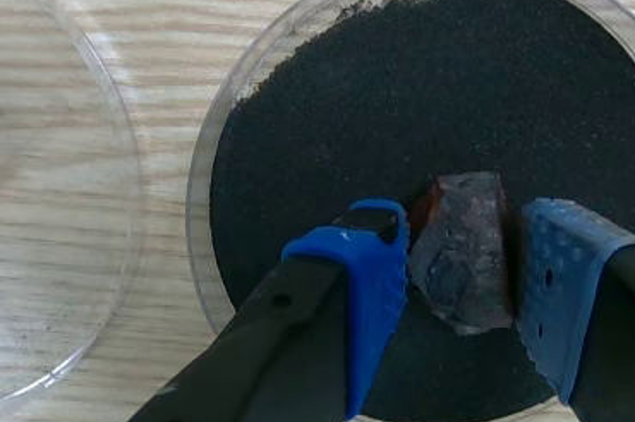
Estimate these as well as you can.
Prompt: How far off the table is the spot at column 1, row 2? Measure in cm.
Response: 0.0 cm

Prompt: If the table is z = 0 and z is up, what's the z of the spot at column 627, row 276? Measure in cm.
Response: 2.4 cm

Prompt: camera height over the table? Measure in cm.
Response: 12.4 cm

